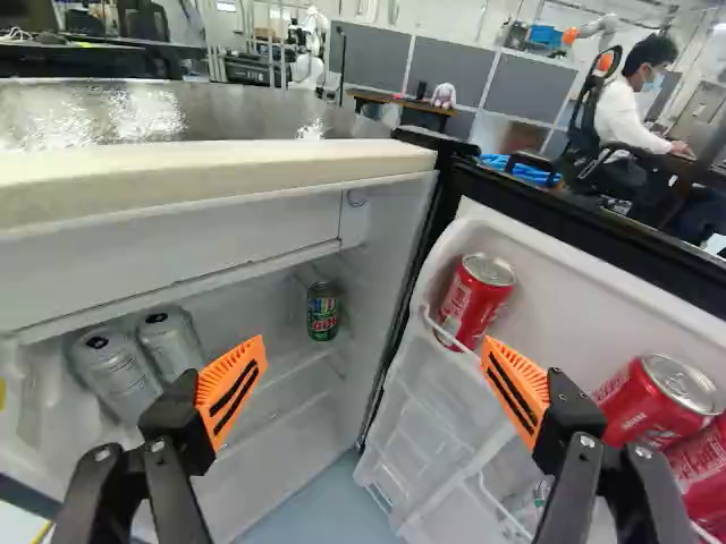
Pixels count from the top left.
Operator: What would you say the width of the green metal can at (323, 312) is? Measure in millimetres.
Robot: My estimate is 64 mm.
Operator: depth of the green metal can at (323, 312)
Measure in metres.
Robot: The camera is 0.508 m from the green metal can at (323, 312).
